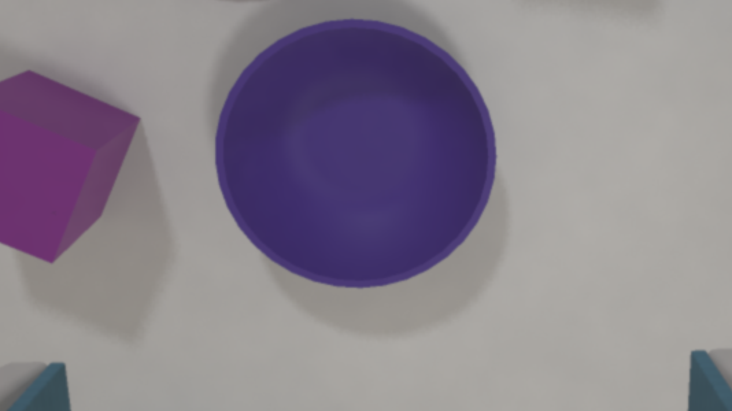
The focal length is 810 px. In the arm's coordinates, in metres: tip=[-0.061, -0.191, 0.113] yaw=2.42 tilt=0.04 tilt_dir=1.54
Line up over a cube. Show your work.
Cube: at (30, 163)
Spot straight below the gripper: (399, 112)
Error right in the image ~ -0.122 m
Error up in the image ~ -0.005 m
Image right, in the arm's axes = (cos(yaw), sin(yaw)) = (cos(2.42), sin(2.42)) = (-0.751, 0.661)
Image up, in the arm's axes = (-sin(yaw), cos(yaw)) = (-0.661, -0.751)
Move = error right * image right + error up * image up = -0.122 * (-0.751, 0.661) + (-0.005) * (-0.661, -0.751) = (0.095, -0.077) m
Goal = tip + move = (-0.061, -0.191) + (0.095, -0.077) = (0.034, -0.268) m
Distance to move = sqrt(0.095**2 + (-0.077)**2) = 0.122 m
Lined up before moving (within 0.02 m)? 0.122 >= 0.02, so no
